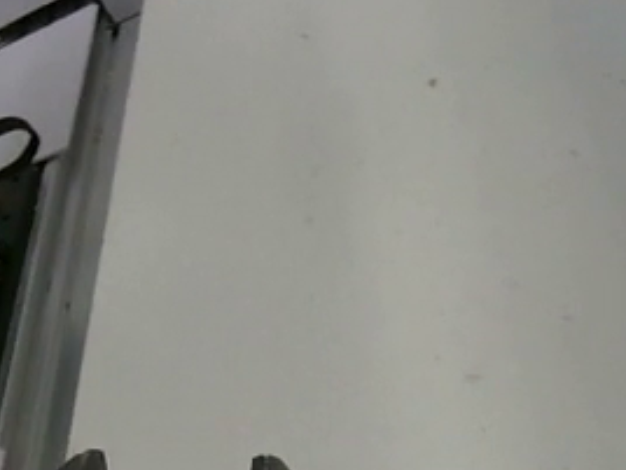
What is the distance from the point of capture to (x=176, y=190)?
1.824 feet

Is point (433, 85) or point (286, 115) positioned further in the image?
point (286, 115)

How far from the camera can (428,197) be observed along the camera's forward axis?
0.464 m

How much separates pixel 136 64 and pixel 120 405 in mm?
315

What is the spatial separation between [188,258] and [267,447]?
0.483 ft

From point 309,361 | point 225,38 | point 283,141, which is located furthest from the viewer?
point 225,38

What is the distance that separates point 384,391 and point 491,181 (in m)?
0.122

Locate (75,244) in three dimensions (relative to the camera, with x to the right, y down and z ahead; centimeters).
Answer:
(-15.0, 0.6, 57.2)

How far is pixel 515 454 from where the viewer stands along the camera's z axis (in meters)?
0.348

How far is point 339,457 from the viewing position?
37.8 centimetres

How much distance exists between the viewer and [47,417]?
18.54 inches

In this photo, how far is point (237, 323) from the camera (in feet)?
1.500

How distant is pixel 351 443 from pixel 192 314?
0.131m

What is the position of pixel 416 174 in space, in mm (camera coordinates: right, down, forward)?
(51, -29, 478)

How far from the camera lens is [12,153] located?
667 millimetres

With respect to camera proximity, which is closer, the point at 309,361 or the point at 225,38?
the point at 309,361

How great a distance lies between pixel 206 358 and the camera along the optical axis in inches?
17.66

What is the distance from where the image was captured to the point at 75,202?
60.5 cm

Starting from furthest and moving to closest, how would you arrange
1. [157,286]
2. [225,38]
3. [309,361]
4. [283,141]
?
[225,38] > [283,141] > [157,286] > [309,361]

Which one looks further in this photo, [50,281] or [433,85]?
[50,281]

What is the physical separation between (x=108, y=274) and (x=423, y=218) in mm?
189

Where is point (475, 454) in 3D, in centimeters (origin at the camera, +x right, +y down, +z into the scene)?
(6.3, 8.5, 35.4)

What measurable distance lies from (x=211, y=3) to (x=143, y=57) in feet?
0.208
